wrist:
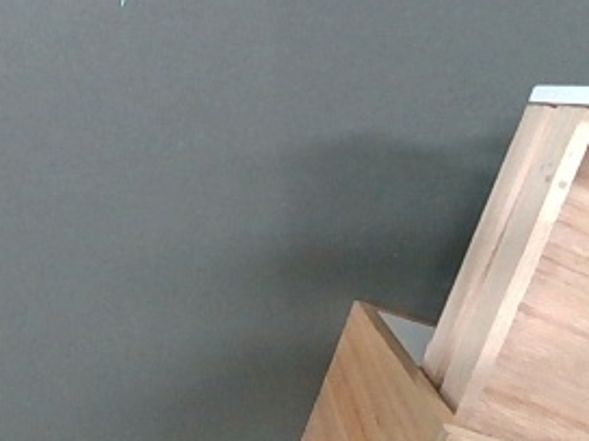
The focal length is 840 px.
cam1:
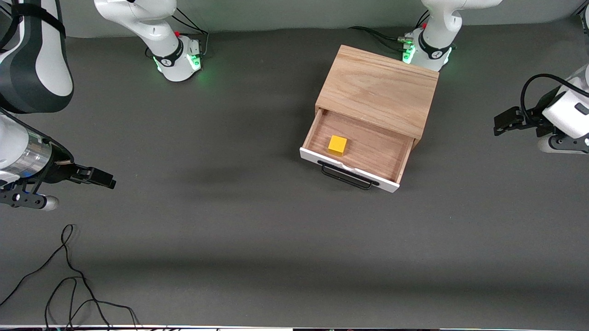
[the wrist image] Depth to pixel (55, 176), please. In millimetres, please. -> 547 mm
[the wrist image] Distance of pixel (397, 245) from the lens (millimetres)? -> 587 mm
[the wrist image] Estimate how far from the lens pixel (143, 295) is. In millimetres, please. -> 571 mm
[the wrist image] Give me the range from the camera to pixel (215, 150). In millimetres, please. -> 558 mm
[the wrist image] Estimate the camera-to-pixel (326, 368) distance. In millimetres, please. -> 599 mm
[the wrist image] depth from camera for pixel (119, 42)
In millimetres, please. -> 535 mm
